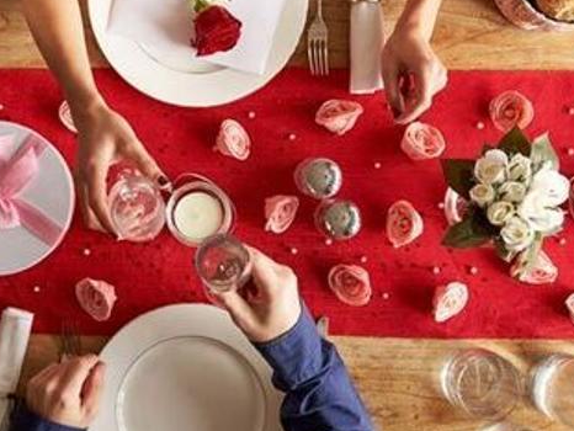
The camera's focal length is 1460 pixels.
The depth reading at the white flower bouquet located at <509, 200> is 5.2 ft.
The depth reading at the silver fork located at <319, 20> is 5.8 ft.
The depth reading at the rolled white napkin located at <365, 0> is 5.8 ft.
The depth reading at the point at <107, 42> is 5.9 ft.
